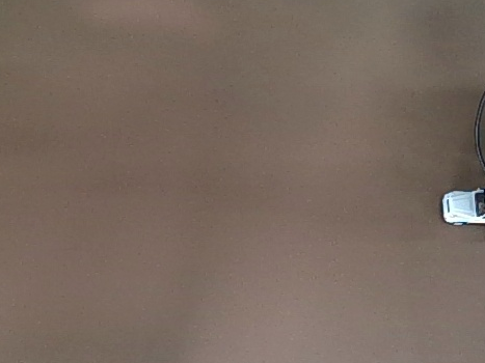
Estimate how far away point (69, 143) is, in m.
1.14
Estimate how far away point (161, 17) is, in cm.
120.6
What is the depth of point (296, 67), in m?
1.18
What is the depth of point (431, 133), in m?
1.14
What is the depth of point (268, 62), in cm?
118.5
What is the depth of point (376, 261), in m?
1.07
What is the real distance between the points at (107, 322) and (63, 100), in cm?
38.8
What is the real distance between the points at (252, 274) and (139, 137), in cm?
29.4
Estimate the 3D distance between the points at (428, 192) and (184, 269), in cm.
42.1
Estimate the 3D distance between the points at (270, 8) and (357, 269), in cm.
48.8
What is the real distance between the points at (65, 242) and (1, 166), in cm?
17.1
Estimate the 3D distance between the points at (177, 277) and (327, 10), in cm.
56.2
